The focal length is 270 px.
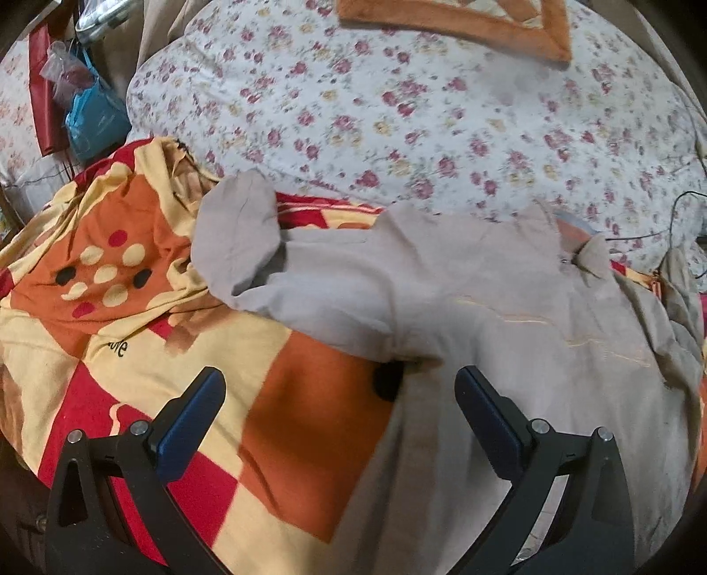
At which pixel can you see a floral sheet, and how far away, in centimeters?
[420,110], 31.9 centimeters

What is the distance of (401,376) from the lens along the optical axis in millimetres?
183

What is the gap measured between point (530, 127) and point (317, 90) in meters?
0.342

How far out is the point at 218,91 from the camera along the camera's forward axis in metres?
0.375

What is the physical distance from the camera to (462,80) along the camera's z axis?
0.291 metres

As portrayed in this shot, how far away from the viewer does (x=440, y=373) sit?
137 millimetres

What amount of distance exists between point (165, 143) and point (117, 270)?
269 mm

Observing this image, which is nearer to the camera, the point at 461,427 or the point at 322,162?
the point at 461,427

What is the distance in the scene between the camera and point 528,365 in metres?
0.153

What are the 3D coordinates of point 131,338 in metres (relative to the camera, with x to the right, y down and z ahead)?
(-0.218, 0.051, 0.220)

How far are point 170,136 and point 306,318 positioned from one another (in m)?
0.540

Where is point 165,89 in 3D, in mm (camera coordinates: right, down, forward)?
(-389, -444, 387)

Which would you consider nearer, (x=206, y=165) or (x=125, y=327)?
(x=125, y=327)

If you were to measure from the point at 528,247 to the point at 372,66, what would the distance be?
34.6 centimetres

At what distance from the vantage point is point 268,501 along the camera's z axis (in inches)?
4.93

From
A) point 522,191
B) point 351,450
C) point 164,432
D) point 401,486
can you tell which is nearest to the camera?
point 164,432

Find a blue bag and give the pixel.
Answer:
(95, 120)

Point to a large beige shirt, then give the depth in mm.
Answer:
[464,300], 188 mm

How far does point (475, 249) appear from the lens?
26.3cm

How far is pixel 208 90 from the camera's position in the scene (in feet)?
1.233

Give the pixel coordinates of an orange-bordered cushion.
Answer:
(464, 21)
